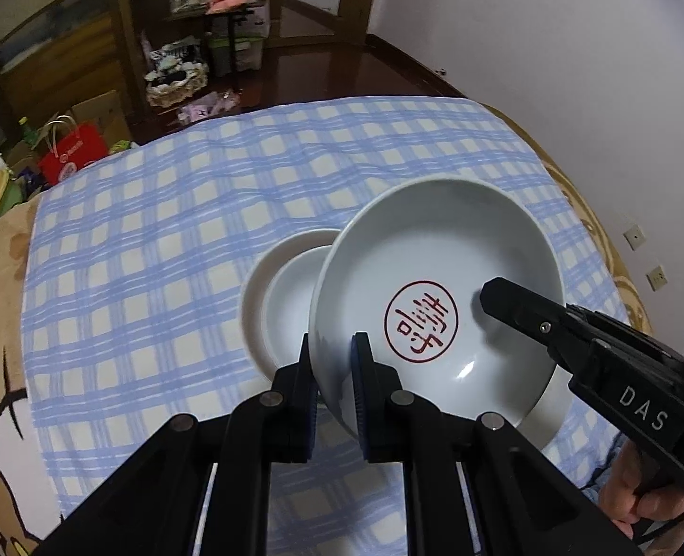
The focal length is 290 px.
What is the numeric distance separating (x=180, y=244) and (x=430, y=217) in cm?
25.7

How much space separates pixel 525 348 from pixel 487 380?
2.5 cm

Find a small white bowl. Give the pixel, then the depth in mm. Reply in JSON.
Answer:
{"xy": [283, 304], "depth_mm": 211}

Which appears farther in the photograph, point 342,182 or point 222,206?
point 342,182

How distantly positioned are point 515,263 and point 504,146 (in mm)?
438

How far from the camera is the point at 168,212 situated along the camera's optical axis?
0.286 m

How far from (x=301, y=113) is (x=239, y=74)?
1.211 meters

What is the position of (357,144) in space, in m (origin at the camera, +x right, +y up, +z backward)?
(0.022, 0.181, -0.368)

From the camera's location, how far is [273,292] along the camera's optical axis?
0.206m

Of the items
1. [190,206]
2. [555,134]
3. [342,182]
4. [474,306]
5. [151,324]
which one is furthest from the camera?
[555,134]

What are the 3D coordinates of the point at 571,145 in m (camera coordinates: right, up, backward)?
(0.984, 0.550, -0.856)

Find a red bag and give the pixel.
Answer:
[71, 150]

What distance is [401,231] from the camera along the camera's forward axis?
12.0cm

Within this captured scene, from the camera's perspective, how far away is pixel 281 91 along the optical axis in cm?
118.0

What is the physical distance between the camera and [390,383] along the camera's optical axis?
8.6 cm

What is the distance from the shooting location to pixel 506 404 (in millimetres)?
113

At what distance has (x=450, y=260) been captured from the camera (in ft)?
0.433

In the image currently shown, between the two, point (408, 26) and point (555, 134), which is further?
point (408, 26)

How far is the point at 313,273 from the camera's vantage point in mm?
225

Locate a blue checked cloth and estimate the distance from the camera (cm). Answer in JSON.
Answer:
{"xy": [197, 242], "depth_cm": 27.3}
